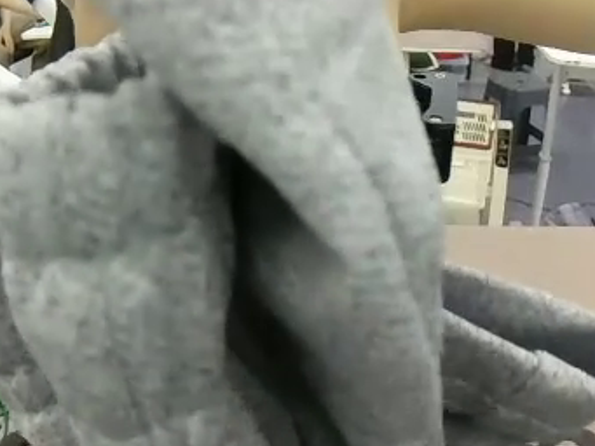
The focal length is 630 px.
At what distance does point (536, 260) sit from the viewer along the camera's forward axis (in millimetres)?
776

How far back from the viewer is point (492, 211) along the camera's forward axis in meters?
1.856

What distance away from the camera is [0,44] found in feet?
8.708

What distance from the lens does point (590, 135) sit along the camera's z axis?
128.23 inches

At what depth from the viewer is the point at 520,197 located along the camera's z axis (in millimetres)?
2721

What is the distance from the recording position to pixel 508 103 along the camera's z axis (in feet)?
9.131

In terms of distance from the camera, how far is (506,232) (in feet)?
2.763

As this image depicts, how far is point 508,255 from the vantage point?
0.795 meters
